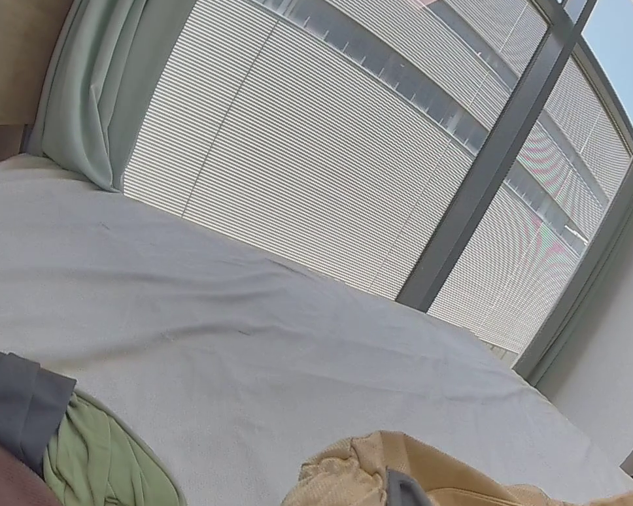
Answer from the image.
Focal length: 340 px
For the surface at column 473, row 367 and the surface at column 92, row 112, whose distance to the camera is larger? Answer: The surface at column 473, row 367.
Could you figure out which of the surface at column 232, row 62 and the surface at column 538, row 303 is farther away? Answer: The surface at column 538, row 303.
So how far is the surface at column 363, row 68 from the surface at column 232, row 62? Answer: ~0.469 metres.
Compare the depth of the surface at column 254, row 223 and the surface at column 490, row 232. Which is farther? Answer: The surface at column 490, row 232.
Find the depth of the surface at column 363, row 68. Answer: ~1.189 metres.
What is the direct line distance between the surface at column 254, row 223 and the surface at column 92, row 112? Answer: ~0.639 metres.
